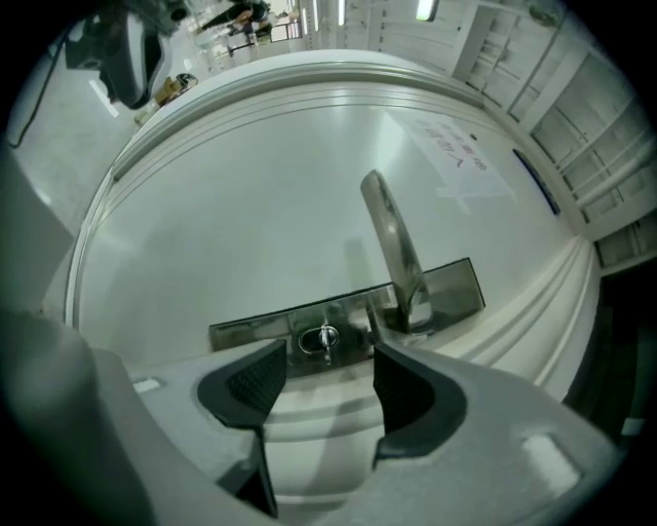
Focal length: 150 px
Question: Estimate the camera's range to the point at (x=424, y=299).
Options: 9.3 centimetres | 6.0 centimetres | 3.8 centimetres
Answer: 9.3 centimetres

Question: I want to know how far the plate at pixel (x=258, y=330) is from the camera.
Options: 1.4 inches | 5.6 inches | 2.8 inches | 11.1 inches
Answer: 5.6 inches

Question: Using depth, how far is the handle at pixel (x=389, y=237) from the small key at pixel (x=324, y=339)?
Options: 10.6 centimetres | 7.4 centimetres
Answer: 10.6 centimetres

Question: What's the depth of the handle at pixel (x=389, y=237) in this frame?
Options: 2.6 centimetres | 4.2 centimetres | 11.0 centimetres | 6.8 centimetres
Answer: 11.0 centimetres

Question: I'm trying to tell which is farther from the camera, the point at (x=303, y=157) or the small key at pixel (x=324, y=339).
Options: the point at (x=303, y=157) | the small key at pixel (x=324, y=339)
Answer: the point at (x=303, y=157)

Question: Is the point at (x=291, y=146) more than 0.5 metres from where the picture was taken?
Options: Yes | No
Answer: No

